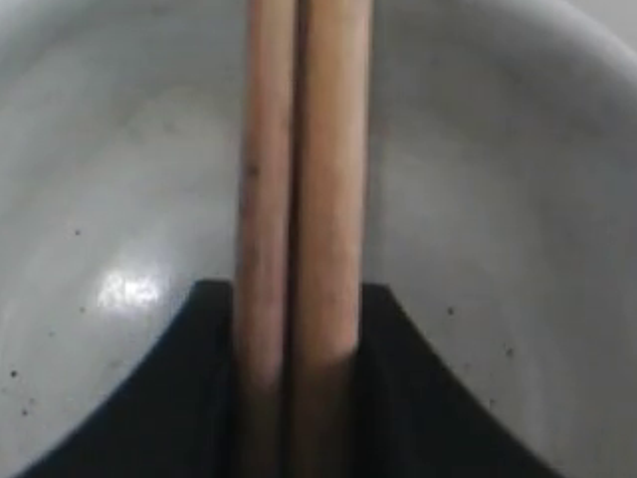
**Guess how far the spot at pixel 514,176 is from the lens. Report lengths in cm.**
~15.2 cm

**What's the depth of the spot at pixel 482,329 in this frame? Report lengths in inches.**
~6.2 in

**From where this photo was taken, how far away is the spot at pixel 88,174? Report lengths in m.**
~0.151 m

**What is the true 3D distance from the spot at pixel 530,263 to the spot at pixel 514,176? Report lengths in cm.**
~1.4 cm

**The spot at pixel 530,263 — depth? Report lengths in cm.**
~15.5 cm

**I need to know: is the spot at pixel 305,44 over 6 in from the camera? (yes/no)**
No

